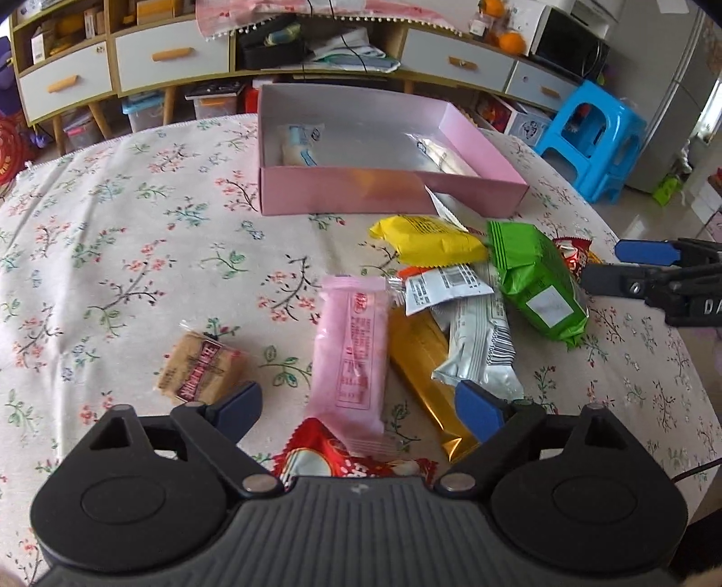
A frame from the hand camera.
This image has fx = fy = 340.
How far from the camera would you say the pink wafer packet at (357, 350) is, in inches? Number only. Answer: 6.6
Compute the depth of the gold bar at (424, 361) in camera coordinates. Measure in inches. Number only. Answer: 7.5
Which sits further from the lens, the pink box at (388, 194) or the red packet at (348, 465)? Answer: pink box
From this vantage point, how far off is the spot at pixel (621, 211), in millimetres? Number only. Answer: 1159
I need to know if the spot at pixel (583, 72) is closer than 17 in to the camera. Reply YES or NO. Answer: NO
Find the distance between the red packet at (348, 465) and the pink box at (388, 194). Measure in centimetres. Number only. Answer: 20.6
